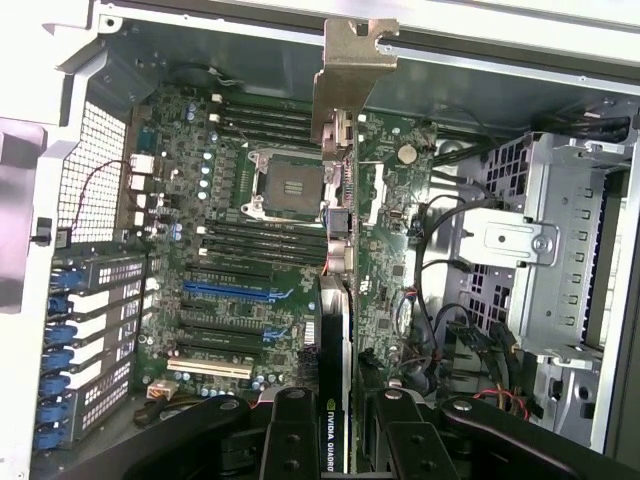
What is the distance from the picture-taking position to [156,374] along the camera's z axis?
41.5 centimetres

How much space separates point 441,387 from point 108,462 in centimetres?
34.3

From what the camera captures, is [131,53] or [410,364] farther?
[410,364]

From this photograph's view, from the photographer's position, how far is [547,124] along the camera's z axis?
0.35 meters

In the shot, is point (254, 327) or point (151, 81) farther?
point (254, 327)

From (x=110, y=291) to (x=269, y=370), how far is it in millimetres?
176

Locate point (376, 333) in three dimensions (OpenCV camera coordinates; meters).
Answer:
(0.061, 0.095, 0.421)

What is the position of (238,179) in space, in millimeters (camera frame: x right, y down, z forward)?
(-84, -68, 411)

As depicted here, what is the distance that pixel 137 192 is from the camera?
1.281 feet

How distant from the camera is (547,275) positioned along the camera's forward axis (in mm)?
343

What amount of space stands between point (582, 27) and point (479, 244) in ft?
1.02

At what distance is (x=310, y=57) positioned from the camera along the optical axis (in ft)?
0.97

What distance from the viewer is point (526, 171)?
0.35 m

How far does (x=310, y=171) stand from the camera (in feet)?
1.35

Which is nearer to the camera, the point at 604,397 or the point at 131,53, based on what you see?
the point at 604,397

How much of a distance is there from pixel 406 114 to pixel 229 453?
15.02 inches

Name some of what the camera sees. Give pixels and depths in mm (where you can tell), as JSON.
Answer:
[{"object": "motherboard", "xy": [251, 230], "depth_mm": 412}, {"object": "gpu", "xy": [335, 320]}, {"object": "metal drive cage", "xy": [560, 260], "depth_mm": 343}]

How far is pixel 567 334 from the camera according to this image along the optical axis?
34.5 cm
